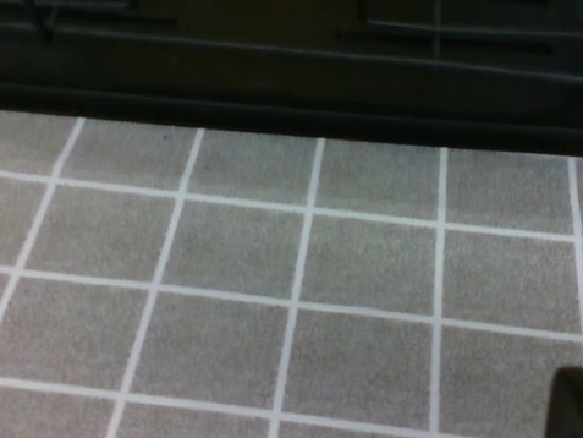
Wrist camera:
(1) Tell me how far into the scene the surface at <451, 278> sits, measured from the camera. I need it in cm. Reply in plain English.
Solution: From where the picture was taken, the surface at <451, 278> is about 26.0 centimeters away.
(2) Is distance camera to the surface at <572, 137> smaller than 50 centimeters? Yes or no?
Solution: Yes
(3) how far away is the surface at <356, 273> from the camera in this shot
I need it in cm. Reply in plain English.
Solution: In this image, the depth of the surface at <356, 273> is roughly 26.1 centimeters.
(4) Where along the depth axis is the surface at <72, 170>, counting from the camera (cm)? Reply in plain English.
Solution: The camera sees the surface at <72, 170> at a depth of 28.7 centimeters.
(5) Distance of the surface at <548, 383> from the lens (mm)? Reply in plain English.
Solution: Measured from the camera, the surface at <548, 383> is 238 millimeters away.
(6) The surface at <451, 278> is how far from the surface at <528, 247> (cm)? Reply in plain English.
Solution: The segment joining the surface at <528, 247> and the surface at <451, 278> has a length of 3.2 centimeters.
